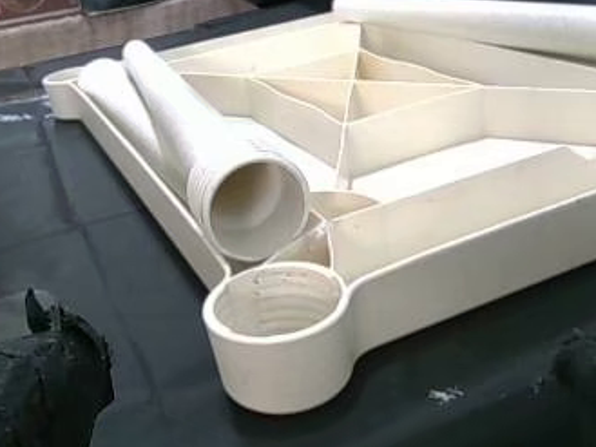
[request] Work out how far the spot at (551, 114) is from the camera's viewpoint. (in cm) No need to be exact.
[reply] about 48 cm
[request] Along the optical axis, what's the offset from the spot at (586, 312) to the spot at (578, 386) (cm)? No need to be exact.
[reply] about -21 cm
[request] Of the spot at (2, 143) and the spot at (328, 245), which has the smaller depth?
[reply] the spot at (328, 245)
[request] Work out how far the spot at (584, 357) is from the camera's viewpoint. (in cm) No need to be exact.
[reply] about 10 cm
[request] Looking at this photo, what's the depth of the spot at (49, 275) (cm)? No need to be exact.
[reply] about 41 cm
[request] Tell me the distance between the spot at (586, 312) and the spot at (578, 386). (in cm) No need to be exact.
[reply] about 22 cm
